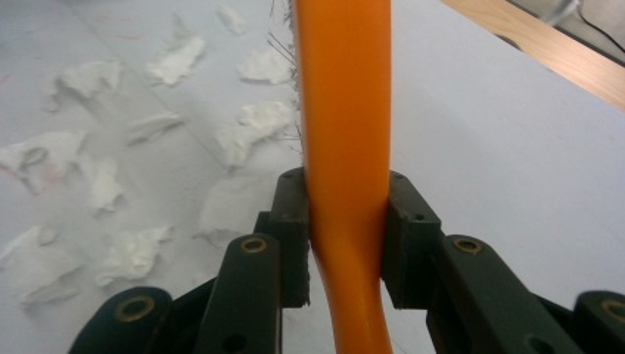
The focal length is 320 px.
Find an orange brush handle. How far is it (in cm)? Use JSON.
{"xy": [341, 25], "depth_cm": 7.3}
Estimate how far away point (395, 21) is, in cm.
32.7
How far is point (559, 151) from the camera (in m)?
0.266
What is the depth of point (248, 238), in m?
0.075
